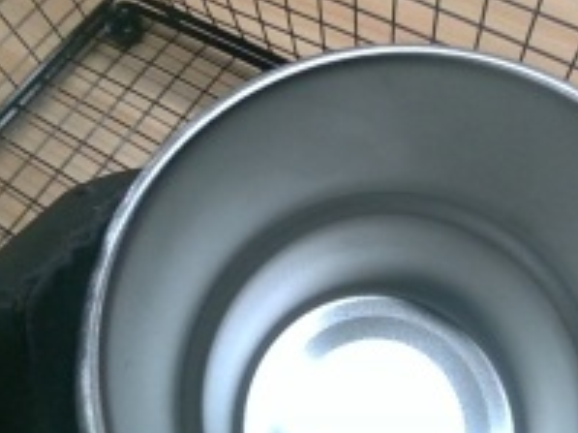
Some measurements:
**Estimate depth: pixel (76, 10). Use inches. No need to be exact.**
10

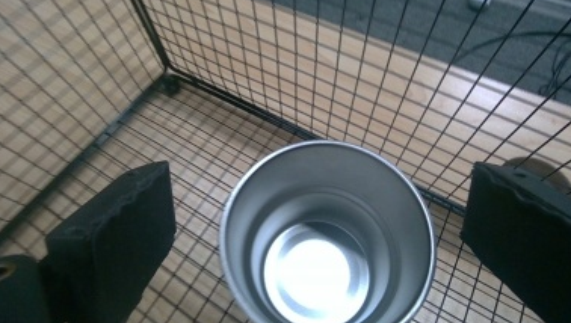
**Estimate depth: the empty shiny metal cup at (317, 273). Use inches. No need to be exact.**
7

